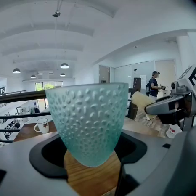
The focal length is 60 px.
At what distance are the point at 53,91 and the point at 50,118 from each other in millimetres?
734

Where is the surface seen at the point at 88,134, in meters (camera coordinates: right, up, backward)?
(-0.009, -0.037, -0.059)

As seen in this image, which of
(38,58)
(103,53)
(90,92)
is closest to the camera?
(90,92)

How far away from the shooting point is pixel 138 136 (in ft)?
0.231

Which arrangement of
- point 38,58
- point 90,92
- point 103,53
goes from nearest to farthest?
point 90,92 → point 103,53 → point 38,58

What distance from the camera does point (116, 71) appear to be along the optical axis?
456.6cm

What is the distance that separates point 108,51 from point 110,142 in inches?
105.01

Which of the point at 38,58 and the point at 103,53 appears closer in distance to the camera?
the point at 103,53

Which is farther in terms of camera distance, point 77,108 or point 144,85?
point 144,85

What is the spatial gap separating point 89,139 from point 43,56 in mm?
5198

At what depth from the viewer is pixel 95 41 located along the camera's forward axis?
239.3cm

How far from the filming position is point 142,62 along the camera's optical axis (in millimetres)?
3089

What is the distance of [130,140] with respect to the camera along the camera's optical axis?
6.7 centimetres

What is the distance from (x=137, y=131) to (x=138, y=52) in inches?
163.74

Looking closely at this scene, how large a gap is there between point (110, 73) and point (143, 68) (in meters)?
2.172

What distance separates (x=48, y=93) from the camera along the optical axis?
0.054m

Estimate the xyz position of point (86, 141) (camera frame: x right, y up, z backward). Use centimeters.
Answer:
(-1.2, -4.9, -6.2)

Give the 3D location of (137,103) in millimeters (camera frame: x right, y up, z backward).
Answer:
(116, -15, -174)

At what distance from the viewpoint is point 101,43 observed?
2.174 meters

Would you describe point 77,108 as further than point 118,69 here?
No

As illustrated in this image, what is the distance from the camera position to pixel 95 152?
0.235 ft

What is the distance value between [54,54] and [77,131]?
16.347 ft

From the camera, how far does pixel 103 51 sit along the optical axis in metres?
2.239
